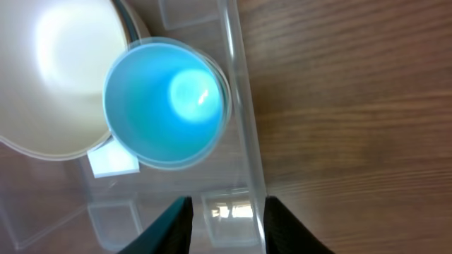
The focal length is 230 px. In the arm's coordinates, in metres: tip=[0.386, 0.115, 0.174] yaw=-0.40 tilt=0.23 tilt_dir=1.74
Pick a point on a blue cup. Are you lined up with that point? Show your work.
Blue cup: pixel (178, 113)
Spot straight below the gripper: (244, 120)
Error right in the picture ≈ -0.061 m
Error up in the picture ≈ 0.018 m
Picture right, in the arm's axes = (cos(yaw), sin(yaw)) = (cos(-0.40), sin(-0.40)) = (0.921, -0.389)
Picture up, in the arm's axes = (-sin(yaw), cos(yaw)) = (0.389, 0.921)
Move = error right × picture right + error up × picture up = -0.061 × (0.921, -0.389) + 0.018 × (0.389, 0.921) = (-0.049, 0.040) m
Target = tip + move = (0.386, 0.115) + (-0.049, 0.040) = (0.337, 0.155) m
Distance to move = √((-0.049)² + 0.040²) = 0.063 m
Lined up (within 0.02 m)? 0.063 ≥ 0.02, so no
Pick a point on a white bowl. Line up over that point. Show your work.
White bowl: pixel (66, 36)
Spot straight below the gripper: (244, 120)
Error right in the picture ≈ -0.192 m
Error up in the picture ≈ 0.094 m
Picture right, in the arm's axes = (cos(yaw), sin(yaw)) = (cos(-0.40), sin(-0.40)) = (0.921, -0.389)
Picture up, in the arm's axes = (-sin(yaw), cos(yaw)) = (0.389, 0.921)
Move = error right × picture right + error up × picture up = -0.192 × (0.921, -0.389) + 0.094 × (0.389, 0.921) = (-0.140, 0.161) m
Target = tip + move = (0.386, 0.115) + (-0.140, 0.161) = (0.246, 0.276) m
Distance to move = √((-0.140)² + 0.161²) = 0.213 m
Lined up to begin with (within 0.02 m)? 0.213 ≥ 0.02, so no
